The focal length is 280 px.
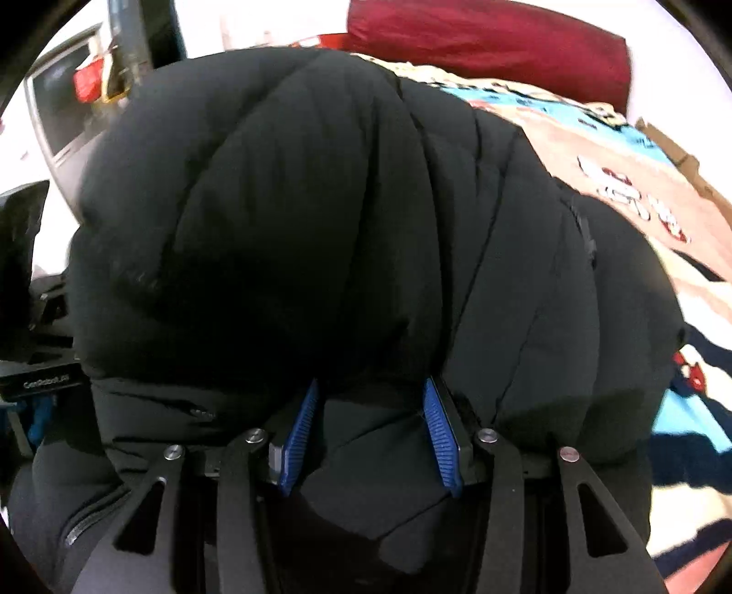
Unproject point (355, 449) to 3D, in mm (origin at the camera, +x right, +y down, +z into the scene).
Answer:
(-6, 46, 85)

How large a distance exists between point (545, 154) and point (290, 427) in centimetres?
57.0

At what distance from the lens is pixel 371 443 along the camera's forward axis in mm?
87

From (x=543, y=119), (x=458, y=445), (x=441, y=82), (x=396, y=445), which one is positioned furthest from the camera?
(x=441, y=82)

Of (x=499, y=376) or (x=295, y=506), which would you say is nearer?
(x=295, y=506)

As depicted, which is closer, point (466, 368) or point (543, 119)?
point (466, 368)

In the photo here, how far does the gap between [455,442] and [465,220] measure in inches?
3.37

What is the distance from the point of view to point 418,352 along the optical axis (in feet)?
0.333

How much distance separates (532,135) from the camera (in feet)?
1.464

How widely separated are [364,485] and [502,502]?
4.4cm

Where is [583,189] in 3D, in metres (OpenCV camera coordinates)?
(0.322, -0.185, 0.311)

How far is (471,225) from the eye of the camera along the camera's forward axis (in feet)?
0.358

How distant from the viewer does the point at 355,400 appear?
9.9 cm

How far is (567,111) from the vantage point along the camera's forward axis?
2.030 feet

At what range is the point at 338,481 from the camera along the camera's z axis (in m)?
0.075

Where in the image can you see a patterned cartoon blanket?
(641, 182)

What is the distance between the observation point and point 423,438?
9.0 cm

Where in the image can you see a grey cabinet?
[60, 114]
